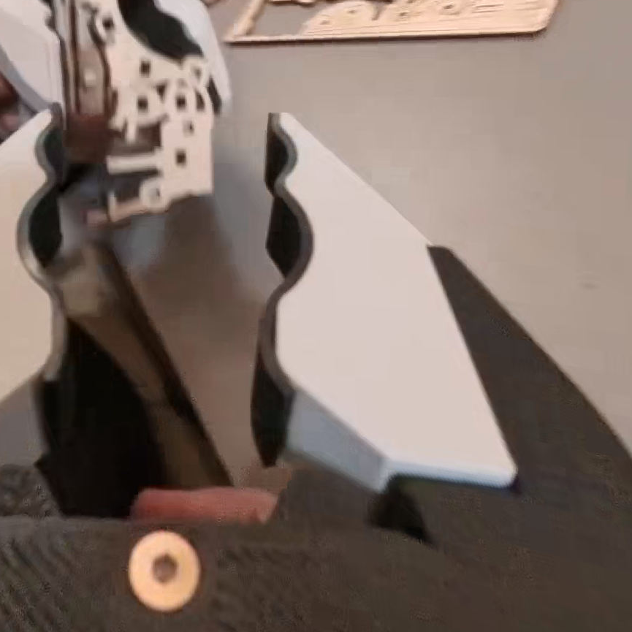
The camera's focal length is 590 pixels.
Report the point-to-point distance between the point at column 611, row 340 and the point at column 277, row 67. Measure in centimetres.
19.4cm
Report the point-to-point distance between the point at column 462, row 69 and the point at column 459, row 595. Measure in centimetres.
23.1cm
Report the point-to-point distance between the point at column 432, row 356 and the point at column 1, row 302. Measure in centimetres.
5.7cm
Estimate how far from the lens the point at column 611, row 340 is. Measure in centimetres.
18.3cm
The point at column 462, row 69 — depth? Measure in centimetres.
24.9cm
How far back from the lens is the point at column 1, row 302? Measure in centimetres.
7.5cm
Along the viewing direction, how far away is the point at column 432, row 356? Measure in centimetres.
8.3cm
